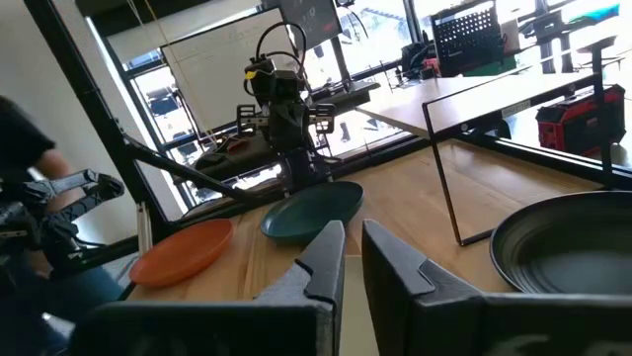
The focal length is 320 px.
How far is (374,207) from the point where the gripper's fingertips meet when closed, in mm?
461

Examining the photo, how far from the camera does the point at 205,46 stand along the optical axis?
1.735 meters

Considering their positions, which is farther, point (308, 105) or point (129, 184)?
point (129, 184)

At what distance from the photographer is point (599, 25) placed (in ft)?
8.535

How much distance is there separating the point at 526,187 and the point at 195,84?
172.3cm

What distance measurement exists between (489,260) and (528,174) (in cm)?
21.8

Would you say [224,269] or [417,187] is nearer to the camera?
[224,269]

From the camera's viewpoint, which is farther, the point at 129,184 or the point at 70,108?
the point at 70,108

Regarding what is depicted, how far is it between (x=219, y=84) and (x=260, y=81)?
129.3 centimetres

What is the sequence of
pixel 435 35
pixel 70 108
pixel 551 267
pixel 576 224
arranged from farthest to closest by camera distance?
pixel 435 35 → pixel 70 108 → pixel 576 224 → pixel 551 267

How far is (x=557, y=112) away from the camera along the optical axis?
2.134 metres

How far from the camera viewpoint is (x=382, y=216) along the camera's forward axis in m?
0.523

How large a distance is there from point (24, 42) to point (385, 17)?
2688 mm

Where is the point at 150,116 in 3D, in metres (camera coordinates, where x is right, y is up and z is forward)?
(-1.521, 0.553, 2.831)

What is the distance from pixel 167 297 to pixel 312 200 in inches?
12.23

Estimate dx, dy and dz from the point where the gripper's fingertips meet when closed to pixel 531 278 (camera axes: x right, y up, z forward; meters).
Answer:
(0.186, -0.075, 0.189)

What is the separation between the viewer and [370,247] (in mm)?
88

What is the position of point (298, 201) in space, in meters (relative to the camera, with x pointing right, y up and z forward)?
(-0.048, -0.047, 0.667)

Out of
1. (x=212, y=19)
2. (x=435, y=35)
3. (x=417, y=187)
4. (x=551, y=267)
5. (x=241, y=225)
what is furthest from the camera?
(x=212, y=19)

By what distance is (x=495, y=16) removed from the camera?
2363 mm

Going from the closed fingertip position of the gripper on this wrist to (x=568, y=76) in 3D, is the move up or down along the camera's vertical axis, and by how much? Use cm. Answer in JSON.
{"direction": "up", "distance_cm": 13.9}

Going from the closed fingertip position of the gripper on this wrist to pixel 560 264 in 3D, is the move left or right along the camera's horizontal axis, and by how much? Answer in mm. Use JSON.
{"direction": "right", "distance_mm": 220}

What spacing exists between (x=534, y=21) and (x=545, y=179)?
2.708 m

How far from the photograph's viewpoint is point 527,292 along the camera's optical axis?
0.282 metres

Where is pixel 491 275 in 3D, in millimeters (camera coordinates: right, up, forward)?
(176, -101, 331)

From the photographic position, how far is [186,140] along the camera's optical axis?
9.505 ft

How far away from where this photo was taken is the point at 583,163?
1.454 ft
